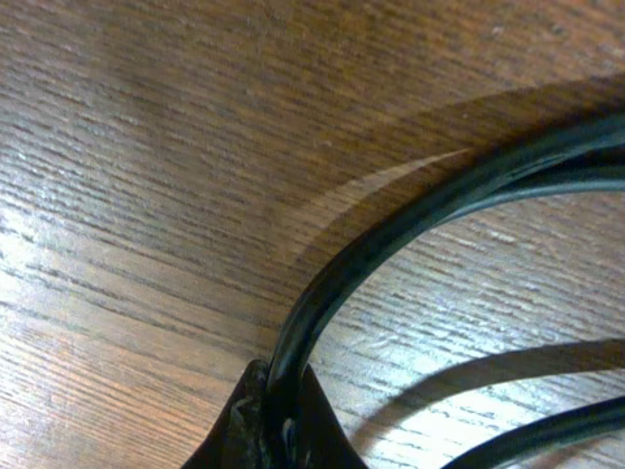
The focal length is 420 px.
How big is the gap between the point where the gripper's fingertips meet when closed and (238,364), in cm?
1.3

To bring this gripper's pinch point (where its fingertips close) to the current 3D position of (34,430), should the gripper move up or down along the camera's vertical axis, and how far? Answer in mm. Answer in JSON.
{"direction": "down", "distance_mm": 23}

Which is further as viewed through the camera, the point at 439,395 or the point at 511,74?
the point at 439,395

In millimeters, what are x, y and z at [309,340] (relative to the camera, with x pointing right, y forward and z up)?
(-1, 90, -23)

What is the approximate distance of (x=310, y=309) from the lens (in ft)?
0.290

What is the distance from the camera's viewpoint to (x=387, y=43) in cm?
7.2

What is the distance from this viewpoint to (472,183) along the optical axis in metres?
0.077

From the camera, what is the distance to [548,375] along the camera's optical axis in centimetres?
9.5

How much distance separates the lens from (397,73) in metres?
0.074

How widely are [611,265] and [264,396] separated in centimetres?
7.0

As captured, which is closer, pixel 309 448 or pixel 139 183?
pixel 309 448

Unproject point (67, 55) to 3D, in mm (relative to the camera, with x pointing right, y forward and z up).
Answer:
(-46, 77, 34)

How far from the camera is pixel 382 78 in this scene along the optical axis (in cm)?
7.4

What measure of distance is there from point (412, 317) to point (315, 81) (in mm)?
52

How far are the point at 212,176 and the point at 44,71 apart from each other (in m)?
0.038

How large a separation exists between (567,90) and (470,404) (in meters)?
0.069

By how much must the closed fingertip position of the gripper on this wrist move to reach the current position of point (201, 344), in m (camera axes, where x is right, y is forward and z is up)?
(-0.020, 0.005, 0.008)

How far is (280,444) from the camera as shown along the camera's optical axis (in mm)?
83

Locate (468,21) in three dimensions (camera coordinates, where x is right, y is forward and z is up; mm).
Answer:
(25, 70, 35)

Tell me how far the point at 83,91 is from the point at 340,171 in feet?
0.170

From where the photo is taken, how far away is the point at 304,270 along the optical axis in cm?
9.0

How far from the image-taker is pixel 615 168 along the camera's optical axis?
7.5cm

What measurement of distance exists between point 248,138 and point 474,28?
0.141 ft

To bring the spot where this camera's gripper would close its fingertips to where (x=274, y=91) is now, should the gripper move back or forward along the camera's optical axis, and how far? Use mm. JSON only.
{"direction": "back", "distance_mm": 19}
